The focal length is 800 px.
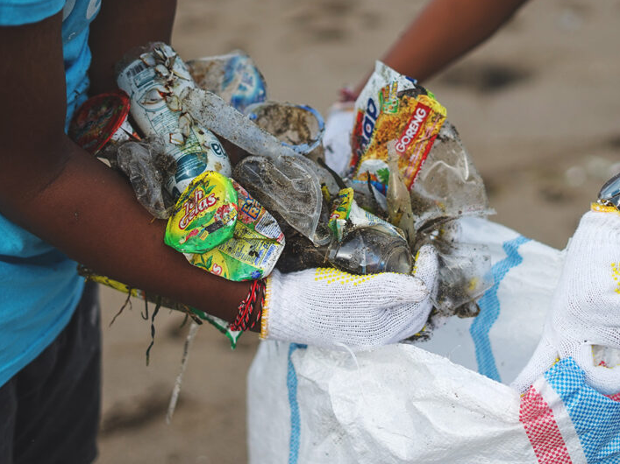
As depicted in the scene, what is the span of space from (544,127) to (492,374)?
2.20 metres

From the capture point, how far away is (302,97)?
3475mm

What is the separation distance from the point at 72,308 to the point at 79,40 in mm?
442

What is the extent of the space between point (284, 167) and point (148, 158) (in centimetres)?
18

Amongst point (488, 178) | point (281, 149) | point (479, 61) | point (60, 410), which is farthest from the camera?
point (479, 61)

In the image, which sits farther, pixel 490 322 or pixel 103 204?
pixel 490 322

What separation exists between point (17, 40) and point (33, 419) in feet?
2.45

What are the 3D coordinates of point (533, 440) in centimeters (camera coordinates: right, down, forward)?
(26, 25, 94)

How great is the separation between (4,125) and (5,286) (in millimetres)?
307

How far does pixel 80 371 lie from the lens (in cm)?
135

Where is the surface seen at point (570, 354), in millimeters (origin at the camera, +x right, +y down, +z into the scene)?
(322, 151, 982)

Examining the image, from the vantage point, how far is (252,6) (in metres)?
4.22

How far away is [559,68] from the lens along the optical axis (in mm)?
3573

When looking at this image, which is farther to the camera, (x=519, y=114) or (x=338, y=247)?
(x=519, y=114)

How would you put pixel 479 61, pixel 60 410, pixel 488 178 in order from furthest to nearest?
pixel 479 61, pixel 488 178, pixel 60 410

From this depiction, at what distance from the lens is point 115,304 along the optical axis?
2604mm

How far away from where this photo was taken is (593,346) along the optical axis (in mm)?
1000

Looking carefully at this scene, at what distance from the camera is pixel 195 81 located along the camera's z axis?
1.28 m

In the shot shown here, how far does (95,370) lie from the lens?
4.75ft

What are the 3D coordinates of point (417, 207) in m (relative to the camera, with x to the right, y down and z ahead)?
(0.16, -0.04, 1.17)

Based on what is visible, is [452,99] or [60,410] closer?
[60,410]

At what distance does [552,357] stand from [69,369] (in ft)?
2.53

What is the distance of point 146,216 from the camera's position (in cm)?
96
